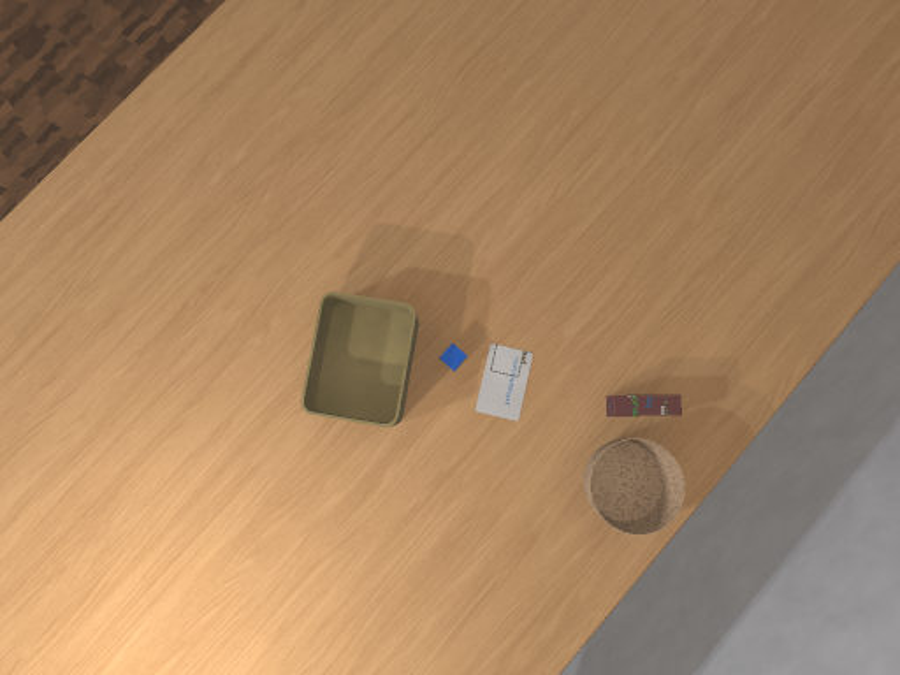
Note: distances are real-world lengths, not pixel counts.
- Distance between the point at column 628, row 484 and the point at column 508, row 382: 18.6 cm
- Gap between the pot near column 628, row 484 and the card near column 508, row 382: 9.5 cm
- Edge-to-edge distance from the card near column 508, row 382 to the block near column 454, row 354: 2.4 cm
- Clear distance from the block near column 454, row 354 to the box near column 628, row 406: 17.6 cm
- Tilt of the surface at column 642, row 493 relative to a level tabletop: 0°
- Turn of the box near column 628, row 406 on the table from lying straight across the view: 1°
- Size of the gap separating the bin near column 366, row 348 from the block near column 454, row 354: 3.3 cm
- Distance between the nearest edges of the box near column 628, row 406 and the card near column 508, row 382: 9.8 cm
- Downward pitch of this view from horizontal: 82°
